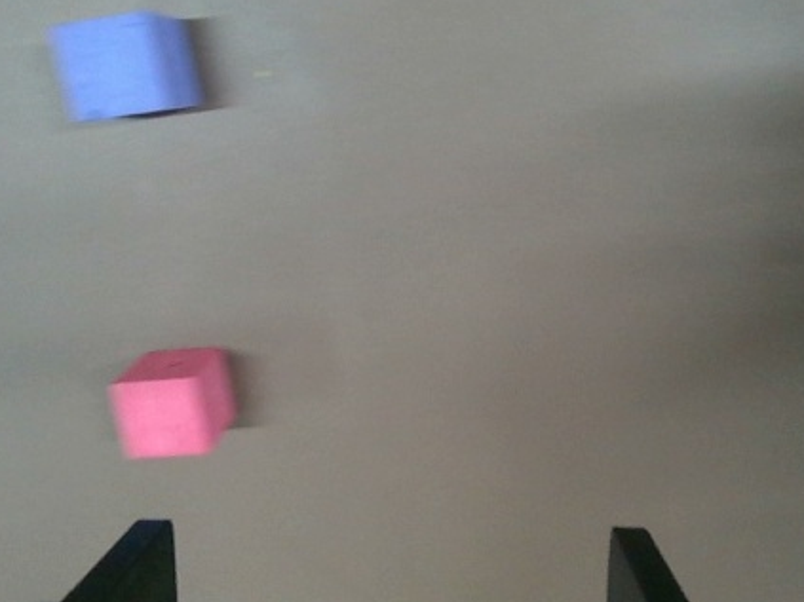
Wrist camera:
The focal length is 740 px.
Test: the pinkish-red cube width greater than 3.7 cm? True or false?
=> True
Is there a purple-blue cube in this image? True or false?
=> True
